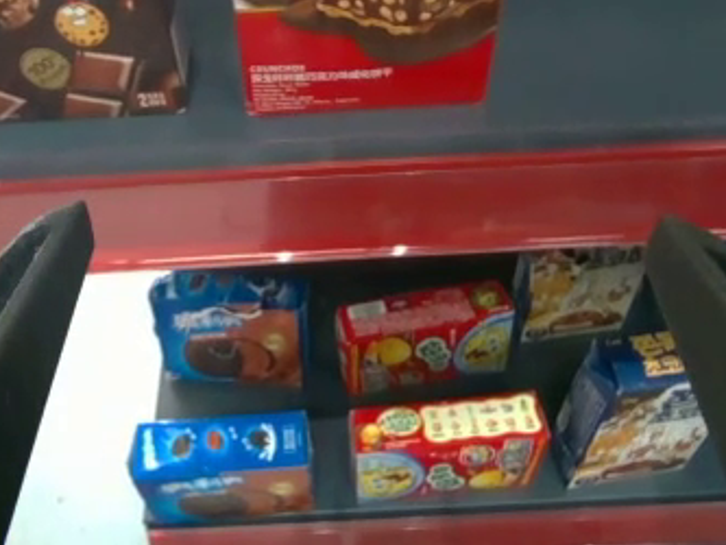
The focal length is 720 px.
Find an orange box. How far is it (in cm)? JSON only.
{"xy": [434, 447], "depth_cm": 53.5}
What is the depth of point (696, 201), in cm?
27.3
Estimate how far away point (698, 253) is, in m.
0.11
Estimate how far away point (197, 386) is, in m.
0.65
